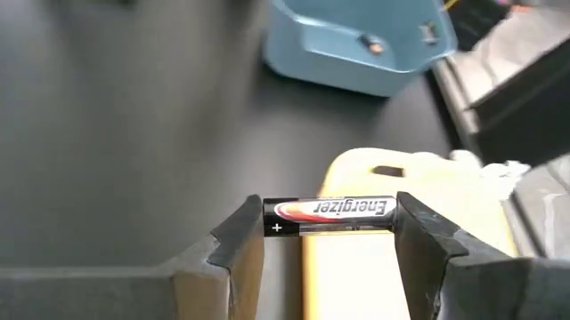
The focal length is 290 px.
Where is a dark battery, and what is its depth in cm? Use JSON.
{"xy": [297, 217], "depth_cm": 10.7}
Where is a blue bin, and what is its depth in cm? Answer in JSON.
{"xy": [323, 30], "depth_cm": 58.0}
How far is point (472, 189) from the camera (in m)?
0.332
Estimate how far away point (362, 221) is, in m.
0.105
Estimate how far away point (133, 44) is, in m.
0.463
